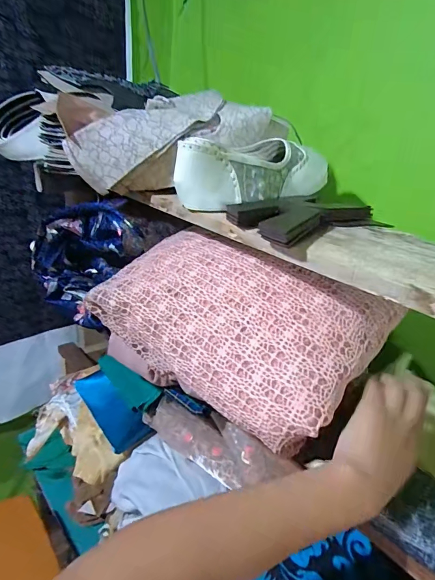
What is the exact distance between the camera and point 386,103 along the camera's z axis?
29.72 inches

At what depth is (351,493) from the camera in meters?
0.277

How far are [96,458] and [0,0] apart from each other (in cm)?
85.7

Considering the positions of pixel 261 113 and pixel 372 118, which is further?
pixel 372 118

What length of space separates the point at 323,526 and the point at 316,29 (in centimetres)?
82.6

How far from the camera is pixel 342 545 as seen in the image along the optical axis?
1.327 ft

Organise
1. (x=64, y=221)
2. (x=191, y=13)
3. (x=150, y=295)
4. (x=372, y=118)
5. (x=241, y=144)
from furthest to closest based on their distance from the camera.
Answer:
(x=191, y=13), (x=372, y=118), (x=64, y=221), (x=241, y=144), (x=150, y=295)

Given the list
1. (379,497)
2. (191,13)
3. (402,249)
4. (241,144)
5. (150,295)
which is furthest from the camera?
(191,13)

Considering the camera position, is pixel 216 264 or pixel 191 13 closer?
pixel 216 264

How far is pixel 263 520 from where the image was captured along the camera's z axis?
266 mm

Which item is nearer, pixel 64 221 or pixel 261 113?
pixel 261 113

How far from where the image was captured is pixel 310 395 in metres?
0.321

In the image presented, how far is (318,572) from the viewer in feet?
1.256

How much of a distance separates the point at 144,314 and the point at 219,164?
7.38 inches

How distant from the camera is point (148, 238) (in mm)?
515

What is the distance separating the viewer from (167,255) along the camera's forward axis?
452 millimetres

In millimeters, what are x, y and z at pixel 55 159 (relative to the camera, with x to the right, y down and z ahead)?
(-277, -222, 628)

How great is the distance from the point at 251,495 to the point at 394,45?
0.827 metres

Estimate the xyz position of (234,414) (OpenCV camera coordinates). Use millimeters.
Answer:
(16, 121, 358)

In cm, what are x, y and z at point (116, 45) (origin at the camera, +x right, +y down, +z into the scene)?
(-23.5, -57.1, 86.0)

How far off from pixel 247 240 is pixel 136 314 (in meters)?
0.150

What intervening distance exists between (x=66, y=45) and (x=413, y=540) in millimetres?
1018

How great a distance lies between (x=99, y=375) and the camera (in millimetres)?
630
